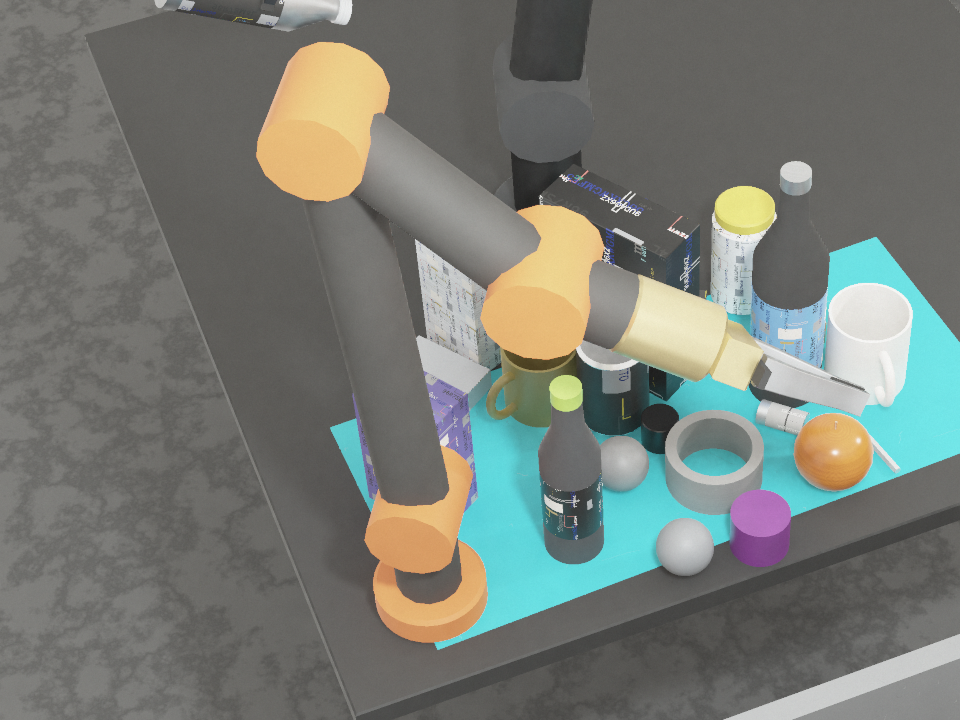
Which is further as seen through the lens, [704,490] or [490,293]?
[704,490]

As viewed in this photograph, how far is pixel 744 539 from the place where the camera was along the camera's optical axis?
6.877ft

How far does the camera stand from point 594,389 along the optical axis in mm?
2194

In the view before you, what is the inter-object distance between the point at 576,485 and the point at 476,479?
16.4 cm

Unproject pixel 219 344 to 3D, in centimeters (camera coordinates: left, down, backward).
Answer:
(28.6, -1.7, -237.2)

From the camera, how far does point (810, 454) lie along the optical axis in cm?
213.6

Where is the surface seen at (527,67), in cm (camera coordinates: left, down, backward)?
(-5.0, -30.6, -225.3)

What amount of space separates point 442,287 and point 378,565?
319mm

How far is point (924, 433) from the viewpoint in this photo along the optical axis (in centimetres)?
222.0

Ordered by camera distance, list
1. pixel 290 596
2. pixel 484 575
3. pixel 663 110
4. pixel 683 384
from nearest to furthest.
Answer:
pixel 484 575 → pixel 683 384 → pixel 663 110 → pixel 290 596

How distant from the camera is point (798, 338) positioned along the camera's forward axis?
217.6 centimetres

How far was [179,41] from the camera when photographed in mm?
2734

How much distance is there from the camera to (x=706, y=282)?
93.96 inches

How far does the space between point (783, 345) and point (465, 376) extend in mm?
338

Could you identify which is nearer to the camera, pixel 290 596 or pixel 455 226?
pixel 455 226

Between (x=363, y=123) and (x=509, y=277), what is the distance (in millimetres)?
165

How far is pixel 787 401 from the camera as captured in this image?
224.6 cm
